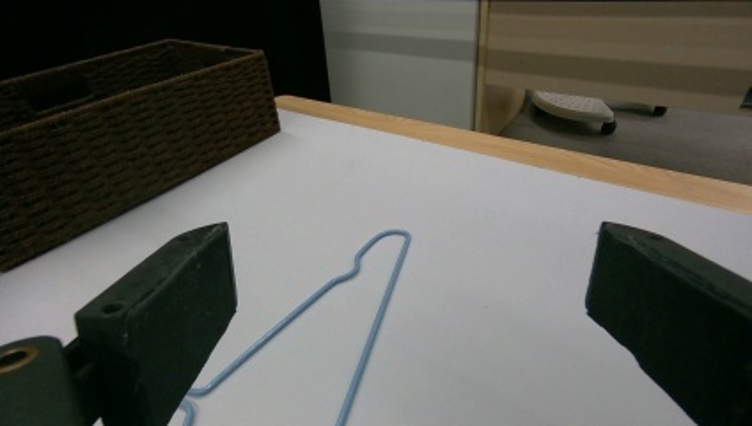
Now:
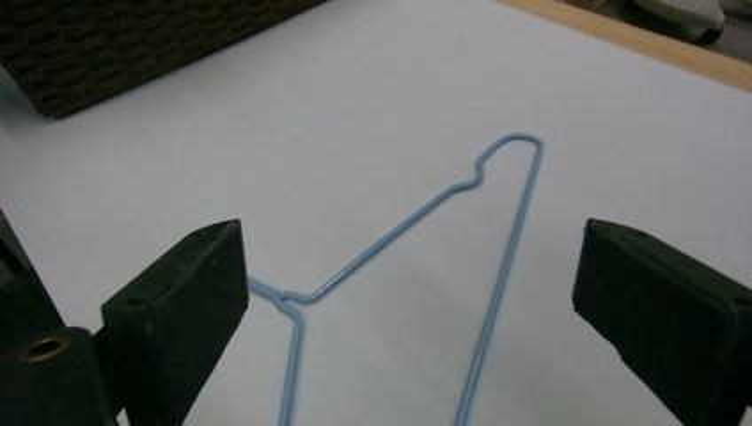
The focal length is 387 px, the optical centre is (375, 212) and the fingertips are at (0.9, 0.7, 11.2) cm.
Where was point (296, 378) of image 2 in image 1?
out of view
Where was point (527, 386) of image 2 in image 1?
out of view
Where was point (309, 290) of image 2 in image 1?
[204, 383]
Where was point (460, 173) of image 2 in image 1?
[341, 267]
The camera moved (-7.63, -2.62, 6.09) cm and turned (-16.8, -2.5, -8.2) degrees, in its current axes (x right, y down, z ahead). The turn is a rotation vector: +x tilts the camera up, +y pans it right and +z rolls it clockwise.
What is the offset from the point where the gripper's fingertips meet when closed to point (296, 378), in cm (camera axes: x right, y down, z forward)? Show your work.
Same point in image 1: out of view, so can't triangulate
Estimated depth ≈ 19.8 cm
Right of the camera = (x − centre x) × depth ÷ focal length = (296 − 375) × 19.8 ÷ 387 = -4.0 cm
Down from the camera = (y − centre y) × depth ÷ focal length = (378 − 212) × 19.8 ÷ 387 = 8.5 cm
Offset = (right, down, depth) − fingertips = (-4.0, 8.5, 19.8) − (0.9, 0.7, 11.2) = (-4.9, 7.8, 8.6) cm
Between the fingers? no
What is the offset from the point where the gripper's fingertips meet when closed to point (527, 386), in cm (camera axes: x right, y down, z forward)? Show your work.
Same point in image 1: out of view, so can't triangulate
Estimated depth ≈ 19.3 cm
Right of the camera = (x − centre x) × depth ÷ focal length = (527 − 375) × 19.3 ÷ 387 = 7.6 cm
Down from the camera = (y − centre y) × depth ÷ focal length = (386 − 212) × 19.3 ÷ 387 = 8.7 cm
Offset = (right, down, depth) − fingertips = (7.6, 8.7, 19.3) − (0.9, 0.7, 11.2) = (6.7, 8.0, 8.1) cm
Between the fingers? no
